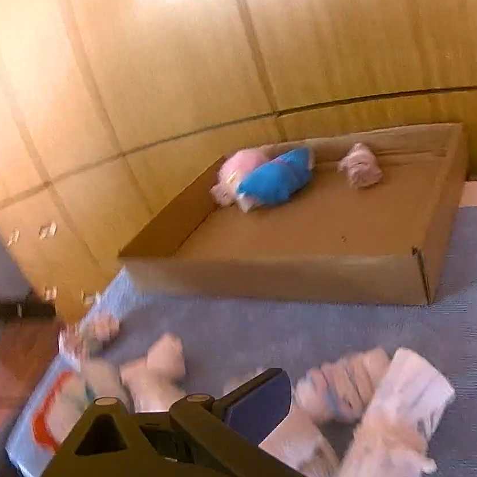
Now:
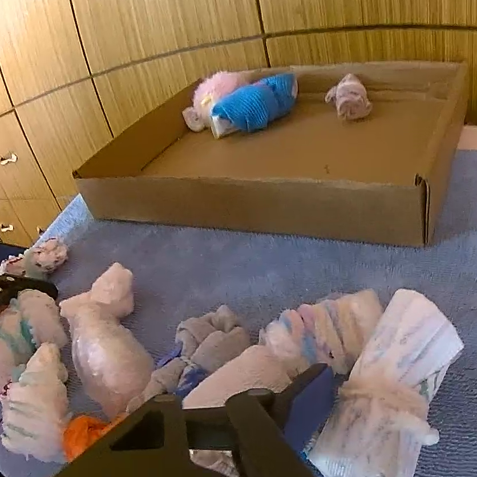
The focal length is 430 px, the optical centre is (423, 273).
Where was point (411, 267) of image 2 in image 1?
[417, 324]
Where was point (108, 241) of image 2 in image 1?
[156, 314]
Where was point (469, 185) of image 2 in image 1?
[470, 240]
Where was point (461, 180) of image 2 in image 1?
[463, 237]
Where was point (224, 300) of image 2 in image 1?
[262, 363]
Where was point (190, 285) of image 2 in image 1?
[232, 349]
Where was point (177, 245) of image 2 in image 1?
[219, 314]
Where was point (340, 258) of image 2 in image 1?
[359, 319]
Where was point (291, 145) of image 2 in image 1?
[312, 216]
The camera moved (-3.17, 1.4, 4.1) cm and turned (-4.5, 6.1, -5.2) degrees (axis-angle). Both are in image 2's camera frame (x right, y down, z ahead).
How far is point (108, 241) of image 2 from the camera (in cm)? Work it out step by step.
In image 1: (156, 314)
Lens distortion: too large to triangulate
Depth by eye ≈ 31.8 cm
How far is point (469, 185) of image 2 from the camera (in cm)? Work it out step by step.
In image 1: (470, 240)
Lens distortion: small
Corrected for the turn = (470, 240) rotated by (4.5, -6.1, 5.2) degrees = (429, 208)
Disparity in x = 429 − 469 = -40 px
Pixels from centre = 429 − 423 = 6 px
Depth = (focal length × move right − pixels from centre × move ahead) / disparity = (430 × (-3.17) − 6 × 4.1) / (-40) = (-1363.1 − 24.6) / (-40) = -1387.7 / (-40) = 34.7 cm
